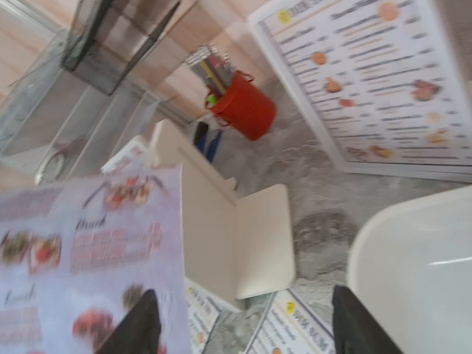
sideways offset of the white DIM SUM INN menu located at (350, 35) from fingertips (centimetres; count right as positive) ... 8.7
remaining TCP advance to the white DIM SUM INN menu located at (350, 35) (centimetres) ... 20.3
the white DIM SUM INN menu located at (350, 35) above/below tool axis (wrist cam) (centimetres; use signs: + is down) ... -5.0
